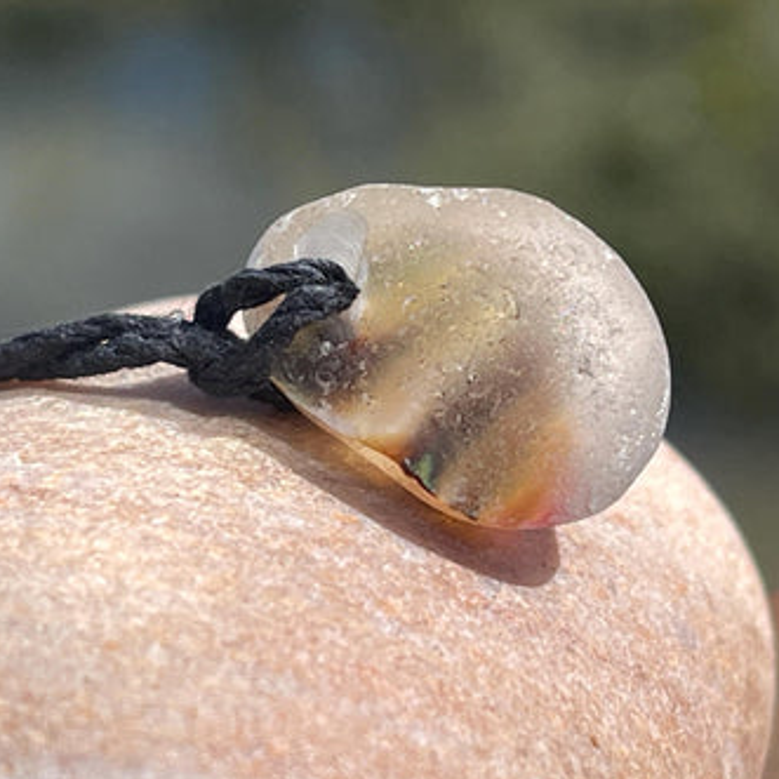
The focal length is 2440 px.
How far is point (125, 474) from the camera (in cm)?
11.3
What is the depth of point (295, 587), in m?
0.109
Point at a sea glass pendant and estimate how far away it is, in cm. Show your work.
Position in the image: (476, 351)
Edges: (274, 224), (650, 455)
Size in pixels = sqrt((650 - 274)^2 + (455 - 224)^2) = 441 px
Real size ≈ 2.1 cm
Depth = focal length * real size / size in pixels = 2440 * 2.1 / 441 = 11.6 cm
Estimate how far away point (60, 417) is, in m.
0.118
